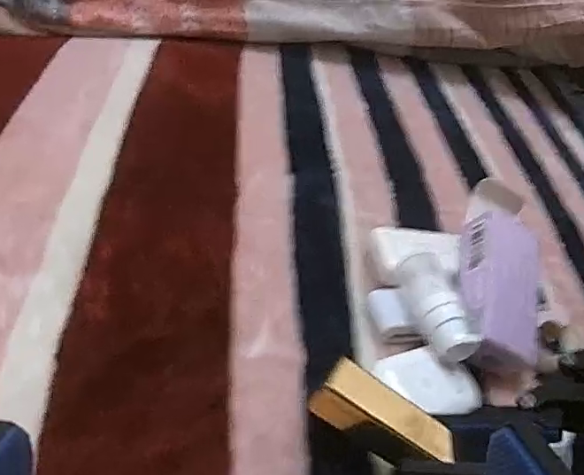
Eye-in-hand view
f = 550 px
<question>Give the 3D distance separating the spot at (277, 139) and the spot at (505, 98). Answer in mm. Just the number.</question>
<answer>312</answer>
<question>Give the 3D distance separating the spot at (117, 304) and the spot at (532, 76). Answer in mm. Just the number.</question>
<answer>607</answer>
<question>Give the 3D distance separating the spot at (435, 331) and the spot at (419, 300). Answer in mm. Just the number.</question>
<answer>19</answer>
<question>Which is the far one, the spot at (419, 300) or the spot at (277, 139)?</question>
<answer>spot at (277, 139)</answer>
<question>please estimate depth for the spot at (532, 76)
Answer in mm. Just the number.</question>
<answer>633</answer>
